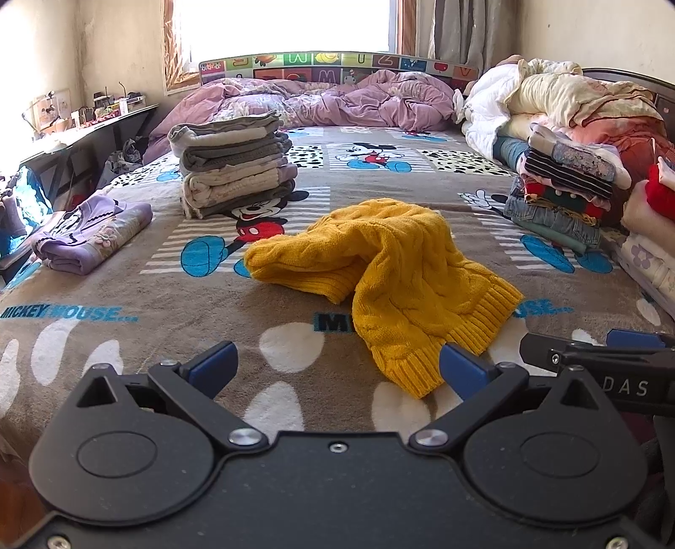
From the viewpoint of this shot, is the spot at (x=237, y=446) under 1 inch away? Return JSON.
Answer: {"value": false}
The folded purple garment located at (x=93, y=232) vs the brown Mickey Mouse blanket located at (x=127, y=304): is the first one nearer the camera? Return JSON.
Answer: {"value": false}
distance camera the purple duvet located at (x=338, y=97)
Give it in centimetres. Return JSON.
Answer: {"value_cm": 143.7}
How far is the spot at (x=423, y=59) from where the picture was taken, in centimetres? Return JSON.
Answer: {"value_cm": 153.0}
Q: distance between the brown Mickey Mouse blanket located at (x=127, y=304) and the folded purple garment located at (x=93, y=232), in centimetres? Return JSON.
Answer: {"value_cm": 23.1}
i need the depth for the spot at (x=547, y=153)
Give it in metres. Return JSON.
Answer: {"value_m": 0.469}
